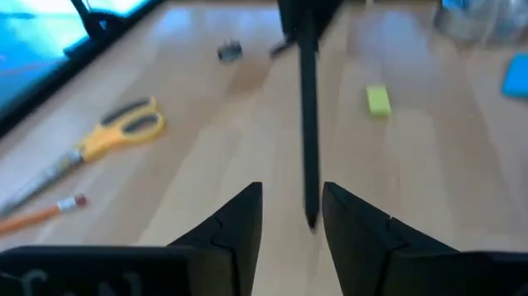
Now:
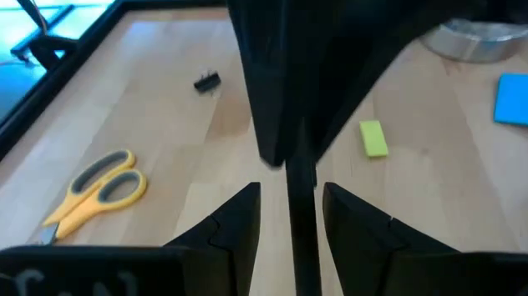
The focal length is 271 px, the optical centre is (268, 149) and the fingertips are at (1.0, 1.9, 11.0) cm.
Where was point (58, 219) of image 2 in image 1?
[87, 143]
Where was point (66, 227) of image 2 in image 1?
[92, 150]
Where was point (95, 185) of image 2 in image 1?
[121, 121]
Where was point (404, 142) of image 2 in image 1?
[408, 107]
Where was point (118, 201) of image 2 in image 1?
[138, 135]
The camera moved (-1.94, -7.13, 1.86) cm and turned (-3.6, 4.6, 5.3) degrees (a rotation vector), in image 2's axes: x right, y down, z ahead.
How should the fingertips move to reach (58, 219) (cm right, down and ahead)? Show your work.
Match in image 1: (87, 143)
Lens distortion: small
Corrected for the turn = (87, 143) rotated by (3.6, -4.6, -5.3) degrees = (53, 144)
Shift in y = 144 − 219 = -75 px
Pixels from centre = 144 − 149 = -5 px
Depth = (focal length × move down − pixels from centre × move ahead) ÷ shift = (271 × (-7.13) − (-5) × 1.86) ÷ (-75) = (-1932.23 − (-9.3)) ÷ (-75) = -1922.93 ÷ (-75) = 25.6 cm
Right of the camera ≈ -20.0 cm
Down from the camera ≈ 6.8 cm
From the fingertips = (right, down, depth) − fingertips = (-20.0, 6.8, 25.6) − (1.0, 1.9, 11.0) = (-21.0, 4.9, 14.6) cm
Is that point where the fingertips would close? no
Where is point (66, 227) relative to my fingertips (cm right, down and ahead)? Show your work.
Match in image 1: (92, 150)
Lens distortion: small
Corrected for the turn = (92, 150) rotated by (3.6, -4.6, -5.3) degrees = (59, 151)
Shift in y = 151 − 227 = -76 px
Pixels from centre = 151 − 149 = 2 px
Depth = (focal length × move down − pixels from centre × move ahead) ÷ shift = (271 × (-7.13) − 2 × 1.86) ÷ (-76) = (-1932.23 − 3.72) ÷ (-76) = -1935.95 ÷ (-76) = 25.5 cm
Right of the camera ≈ -19.3 cm
Down from the camera ≈ 7.4 cm
From the fingertips = (right, down, depth) − fingertips = (-19.3, 7.4, 25.5) − (1.0, 1.9, 11.0) = (-20.3, 5.5, 14.5) cm
Is that point where the fingertips would close? no
